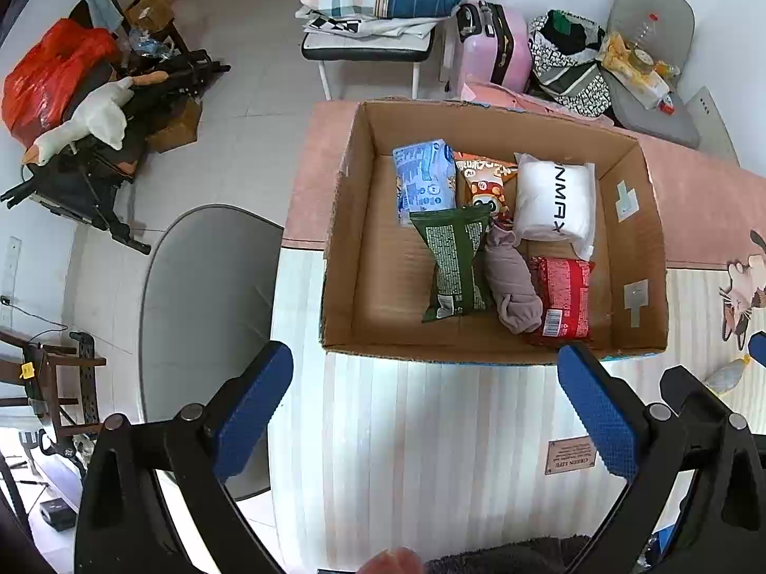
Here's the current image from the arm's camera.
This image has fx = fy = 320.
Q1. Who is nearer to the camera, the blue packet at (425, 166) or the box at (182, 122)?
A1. The blue packet, I think.

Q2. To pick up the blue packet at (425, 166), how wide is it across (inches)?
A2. 2.5 in or so.

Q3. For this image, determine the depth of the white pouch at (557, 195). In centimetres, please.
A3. Approximately 33.0 cm.

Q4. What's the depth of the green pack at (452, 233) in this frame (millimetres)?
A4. Looks like 314 mm.

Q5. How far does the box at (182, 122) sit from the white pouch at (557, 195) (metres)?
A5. ~1.613 m

